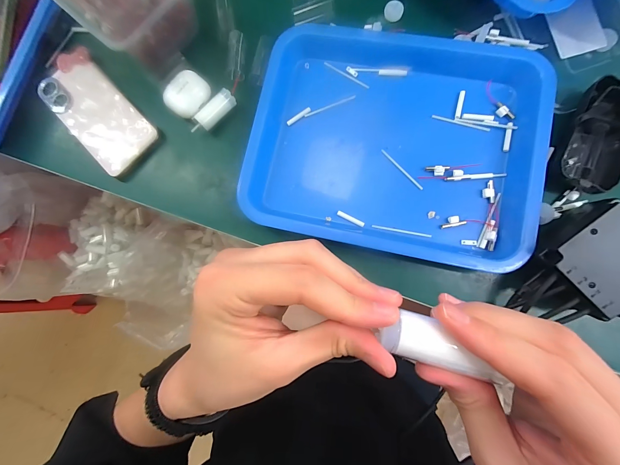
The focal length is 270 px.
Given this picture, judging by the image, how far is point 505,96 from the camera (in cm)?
28.1

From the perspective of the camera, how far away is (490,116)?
0.284m

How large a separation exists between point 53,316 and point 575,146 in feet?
5.027

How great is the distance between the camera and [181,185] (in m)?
0.320

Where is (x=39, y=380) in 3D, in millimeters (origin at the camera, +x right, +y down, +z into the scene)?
(-1069, 585, 1074)

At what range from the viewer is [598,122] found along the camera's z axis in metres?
0.258

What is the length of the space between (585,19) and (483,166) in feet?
0.609

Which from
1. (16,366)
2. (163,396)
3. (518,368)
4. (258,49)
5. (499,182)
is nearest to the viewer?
(518,368)

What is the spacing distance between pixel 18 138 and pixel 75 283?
0.356 metres

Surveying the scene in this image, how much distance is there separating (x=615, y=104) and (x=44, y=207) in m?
1.041

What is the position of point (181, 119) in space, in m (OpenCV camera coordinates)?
(-0.150, -0.132, 0.316)

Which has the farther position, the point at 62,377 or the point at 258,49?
the point at 62,377

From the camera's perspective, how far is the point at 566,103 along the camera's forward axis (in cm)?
27.7

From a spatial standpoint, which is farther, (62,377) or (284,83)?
(62,377)

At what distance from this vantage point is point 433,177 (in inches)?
11.16

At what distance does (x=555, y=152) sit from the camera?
0.273m

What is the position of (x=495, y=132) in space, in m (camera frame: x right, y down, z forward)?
(0.194, -0.105, 0.284)

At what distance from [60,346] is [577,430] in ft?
5.026

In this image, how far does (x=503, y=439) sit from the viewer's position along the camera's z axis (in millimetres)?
117

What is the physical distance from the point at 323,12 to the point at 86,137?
1.047ft

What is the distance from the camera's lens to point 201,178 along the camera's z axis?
1.034 ft

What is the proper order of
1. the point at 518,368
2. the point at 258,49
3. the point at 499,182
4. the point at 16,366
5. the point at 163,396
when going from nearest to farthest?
the point at 518,368 < the point at 163,396 < the point at 499,182 < the point at 258,49 < the point at 16,366

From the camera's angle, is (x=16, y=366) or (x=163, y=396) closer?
(x=163, y=396)
